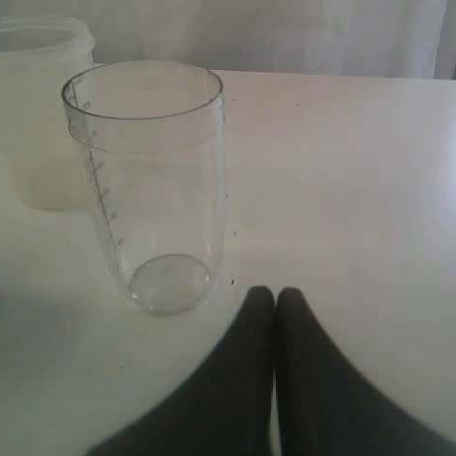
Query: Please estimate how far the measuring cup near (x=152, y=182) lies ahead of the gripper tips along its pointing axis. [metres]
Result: Along the gripper's pointing direction, the measuring cup near (x=152, y=182) lies ahead of the fingertips by 0.151 metres.
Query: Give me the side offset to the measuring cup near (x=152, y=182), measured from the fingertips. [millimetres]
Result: In the left-right direction, the measuring cup near (x=152, y=182) is displaced from the claw by 65 millimetres left.
